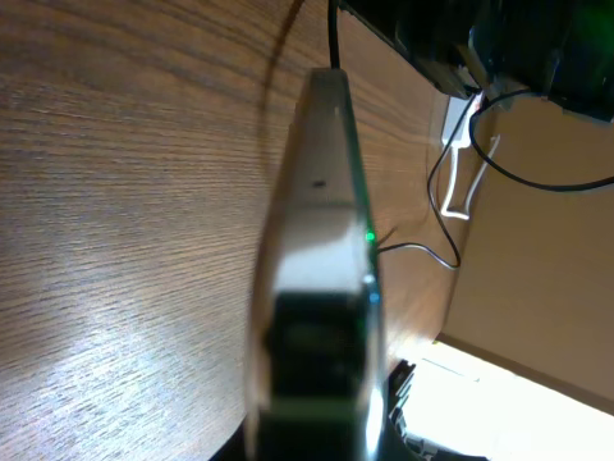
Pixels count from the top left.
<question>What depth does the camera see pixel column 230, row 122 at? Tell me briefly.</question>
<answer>Around 18.5 centimeters.</answer>
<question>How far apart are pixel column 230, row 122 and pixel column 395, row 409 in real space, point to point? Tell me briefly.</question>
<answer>Straight line: 47.4 centimeters.</answer>
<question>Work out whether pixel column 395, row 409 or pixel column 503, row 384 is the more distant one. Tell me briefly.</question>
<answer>Pixel column 503, row 384 is farther.</answer>
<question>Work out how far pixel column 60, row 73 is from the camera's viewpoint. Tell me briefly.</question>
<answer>Around 12.3 centimeters.</answer>
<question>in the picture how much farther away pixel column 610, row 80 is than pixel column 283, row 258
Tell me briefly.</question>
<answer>I'd say 7.7 centimeters.</answer>
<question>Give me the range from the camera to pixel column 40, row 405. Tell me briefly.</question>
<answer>Approximately 14.2 centimeters.</answer>
